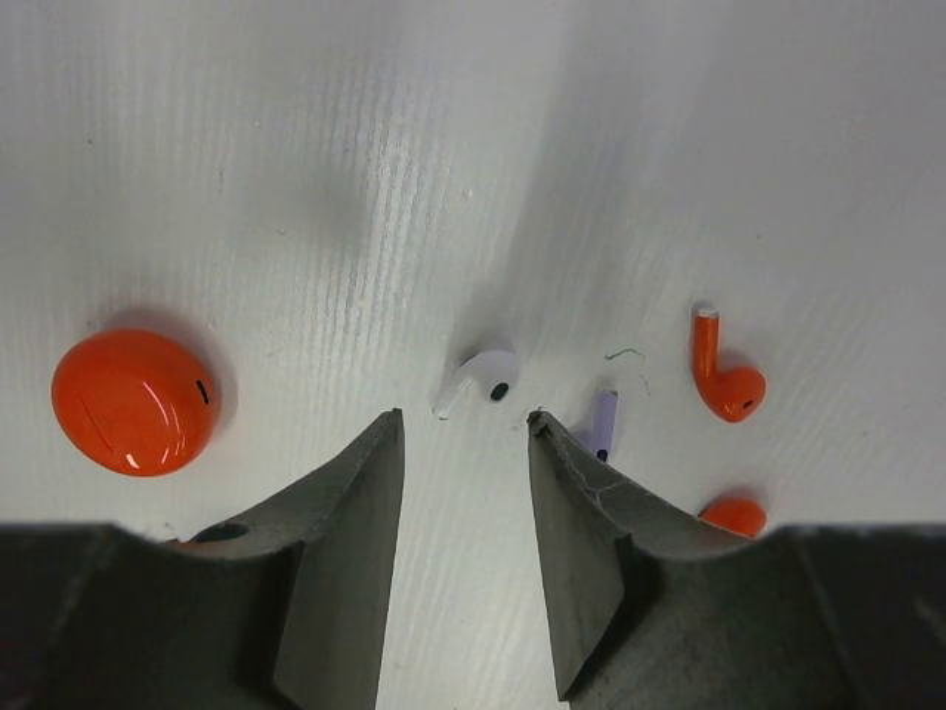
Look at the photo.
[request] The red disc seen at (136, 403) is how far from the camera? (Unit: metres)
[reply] 0.169 m.
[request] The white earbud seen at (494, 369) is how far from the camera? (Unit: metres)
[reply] 0.168 m.
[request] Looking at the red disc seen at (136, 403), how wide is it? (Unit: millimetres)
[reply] 48 mm.
